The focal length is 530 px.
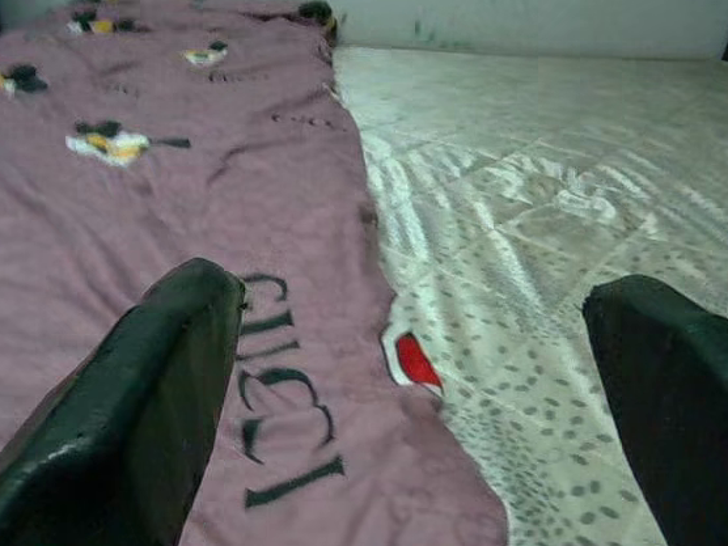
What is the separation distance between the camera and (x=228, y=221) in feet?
1.48

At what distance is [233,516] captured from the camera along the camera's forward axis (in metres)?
0.21

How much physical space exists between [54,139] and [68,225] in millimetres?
230

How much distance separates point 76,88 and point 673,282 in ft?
2.64

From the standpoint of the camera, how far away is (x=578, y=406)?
0.32m

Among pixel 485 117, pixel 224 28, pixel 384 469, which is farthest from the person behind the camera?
pixel 224 28

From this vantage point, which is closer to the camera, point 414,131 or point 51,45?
point 414,131

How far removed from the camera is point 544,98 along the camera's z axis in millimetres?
996

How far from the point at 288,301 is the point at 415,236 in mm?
187

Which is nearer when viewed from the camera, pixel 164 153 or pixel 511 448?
pixel 511 448

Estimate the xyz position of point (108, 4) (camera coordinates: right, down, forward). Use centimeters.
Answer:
(-55.9, -58.7, 117.8)

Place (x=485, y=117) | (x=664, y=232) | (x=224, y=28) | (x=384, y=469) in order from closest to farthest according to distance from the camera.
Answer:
1. (x=384, y=469)
2. (x=664, y=232)
3. (x=485, y=117)
4. (x=224, y=28)

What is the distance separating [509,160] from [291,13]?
2.490 feet

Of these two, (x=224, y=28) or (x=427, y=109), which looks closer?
(x=427, y=109)

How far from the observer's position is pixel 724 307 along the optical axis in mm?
424

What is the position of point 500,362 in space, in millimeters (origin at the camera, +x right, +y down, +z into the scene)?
(90, 59, 353)

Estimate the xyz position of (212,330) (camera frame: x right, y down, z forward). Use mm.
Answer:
(-23, 9, 84)

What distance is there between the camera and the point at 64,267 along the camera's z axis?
14.99 inches

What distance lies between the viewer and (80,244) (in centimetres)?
40.8

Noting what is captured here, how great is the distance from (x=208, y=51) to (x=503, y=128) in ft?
1.87

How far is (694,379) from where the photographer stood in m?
0.07

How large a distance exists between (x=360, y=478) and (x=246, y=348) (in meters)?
0.12

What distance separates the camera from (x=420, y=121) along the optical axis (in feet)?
2.66
